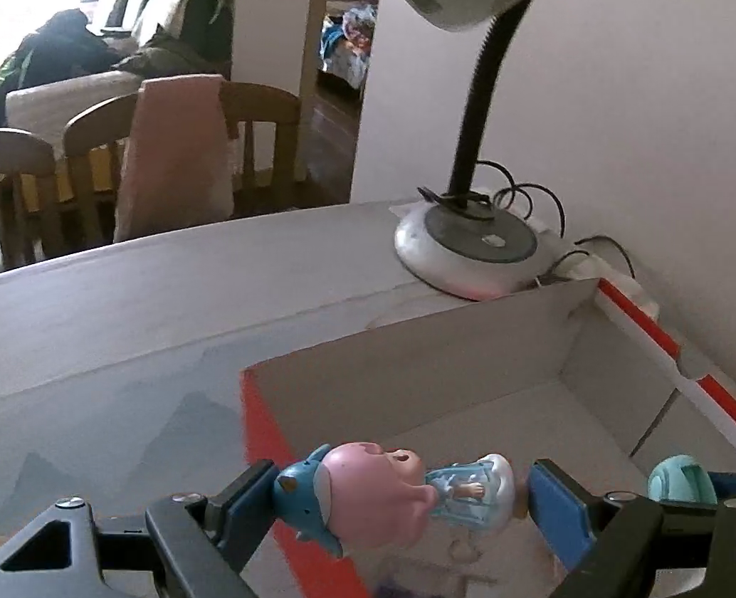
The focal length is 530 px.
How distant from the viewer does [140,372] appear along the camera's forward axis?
39.1 cm

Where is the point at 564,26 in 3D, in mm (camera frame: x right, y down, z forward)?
(258, -373, 615)

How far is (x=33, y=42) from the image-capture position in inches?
53.57

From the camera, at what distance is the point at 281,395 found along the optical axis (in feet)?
0.93

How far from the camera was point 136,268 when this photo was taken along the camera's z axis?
0.49 m

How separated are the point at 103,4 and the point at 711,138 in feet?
11.51

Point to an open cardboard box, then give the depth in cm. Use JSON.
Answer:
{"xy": [411, 366], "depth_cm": 33.2}

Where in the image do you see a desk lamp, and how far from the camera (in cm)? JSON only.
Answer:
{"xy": [475, 238], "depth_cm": 52.8}

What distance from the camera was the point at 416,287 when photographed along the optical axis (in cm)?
51.0

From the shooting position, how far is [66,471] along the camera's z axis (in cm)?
31.3

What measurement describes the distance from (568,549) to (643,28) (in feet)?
2.10

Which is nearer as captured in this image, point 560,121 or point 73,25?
point 560,121

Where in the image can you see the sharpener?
(681,480)

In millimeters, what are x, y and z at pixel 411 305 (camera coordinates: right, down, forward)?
(40, 5, 487)

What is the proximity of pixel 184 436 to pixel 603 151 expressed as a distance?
58.4 cm

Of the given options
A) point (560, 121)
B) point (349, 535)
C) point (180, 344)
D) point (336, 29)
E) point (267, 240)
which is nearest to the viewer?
point (349, 535)

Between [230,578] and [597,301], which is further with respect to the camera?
[597,301]

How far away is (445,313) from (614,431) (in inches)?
7.42

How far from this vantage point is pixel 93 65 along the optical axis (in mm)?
1570

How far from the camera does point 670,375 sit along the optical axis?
1.070 feet
